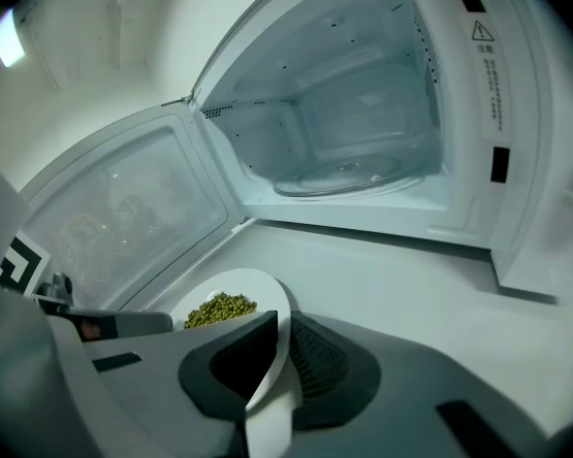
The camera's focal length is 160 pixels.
(1) i need the depth for the spot at 358,146
Answer in centimetres. Reply in plain English.
Solution: Approximately 33.3 cm.
(2) Which is farther out, the spot at 348,307 or the spot at 327,175? Reply in plain English.
Solution: Probably the spot at 327,175.
(3) I'm trying to figure out if the spot at 237,252 or the spot at 309,127 is closer to the camera. Which? Reply in plain English.
Solution: Looks like the spot at 237,252.
